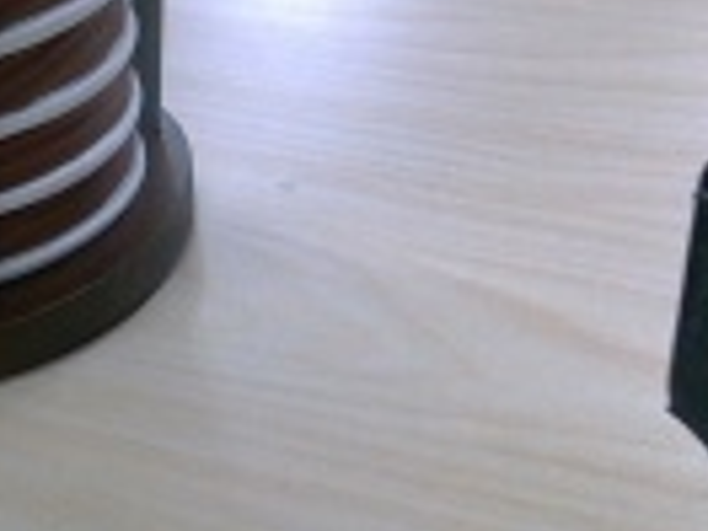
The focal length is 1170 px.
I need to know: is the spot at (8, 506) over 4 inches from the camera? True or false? true
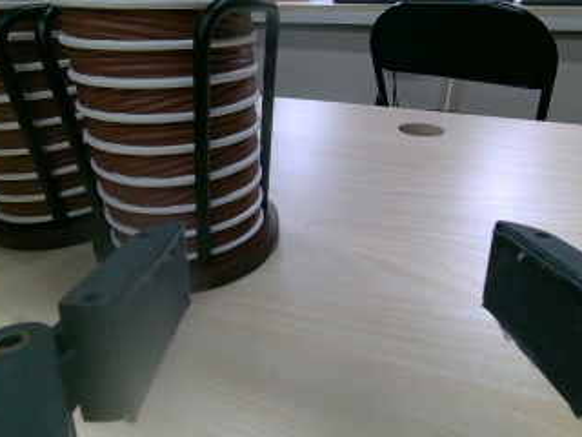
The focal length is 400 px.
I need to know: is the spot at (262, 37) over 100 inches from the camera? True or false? false
